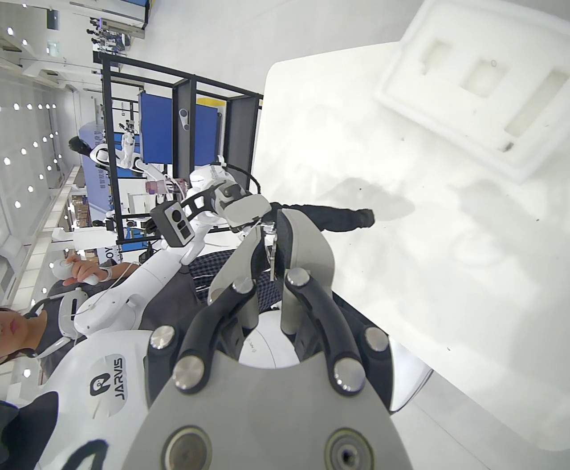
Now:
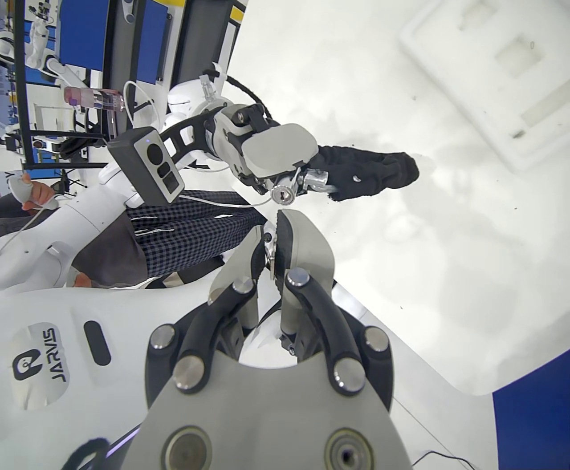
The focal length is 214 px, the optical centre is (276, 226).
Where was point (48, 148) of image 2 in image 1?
[138, 226]
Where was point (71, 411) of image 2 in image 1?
[124, 422]
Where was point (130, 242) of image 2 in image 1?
[192, 297]
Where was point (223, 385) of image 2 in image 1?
on the gripper
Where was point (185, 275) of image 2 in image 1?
hidden
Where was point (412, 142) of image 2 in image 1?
[410, 177]
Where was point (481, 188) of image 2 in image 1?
[492, 207]
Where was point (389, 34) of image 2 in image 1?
[369, 94]
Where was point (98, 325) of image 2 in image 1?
hidden
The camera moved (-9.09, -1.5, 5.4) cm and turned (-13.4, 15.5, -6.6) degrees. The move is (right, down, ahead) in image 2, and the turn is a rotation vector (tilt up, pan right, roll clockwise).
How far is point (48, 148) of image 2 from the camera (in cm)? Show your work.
Same point in image 1: (138, 226)
Lens distortion: too large to triangulate
Estimated depth ~ 262.1 cm
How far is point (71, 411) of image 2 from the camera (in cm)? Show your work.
Same point in image 1: (124, 422)
Lens distortion: too large to triangulate
Estimated depth ~ 19.7 cm
